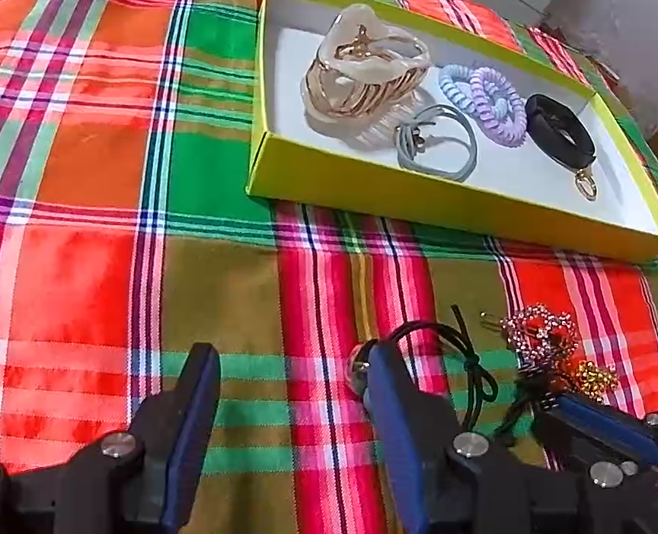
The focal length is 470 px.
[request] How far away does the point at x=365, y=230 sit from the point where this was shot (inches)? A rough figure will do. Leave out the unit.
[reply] 8
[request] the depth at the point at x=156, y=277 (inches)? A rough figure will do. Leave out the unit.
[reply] 6
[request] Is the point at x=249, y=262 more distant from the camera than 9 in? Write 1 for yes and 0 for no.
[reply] 0
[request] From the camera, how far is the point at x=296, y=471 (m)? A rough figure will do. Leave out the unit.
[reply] 0.14
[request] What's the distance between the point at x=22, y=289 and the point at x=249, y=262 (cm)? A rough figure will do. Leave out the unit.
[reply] 8
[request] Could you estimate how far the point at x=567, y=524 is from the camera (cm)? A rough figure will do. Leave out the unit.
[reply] 7
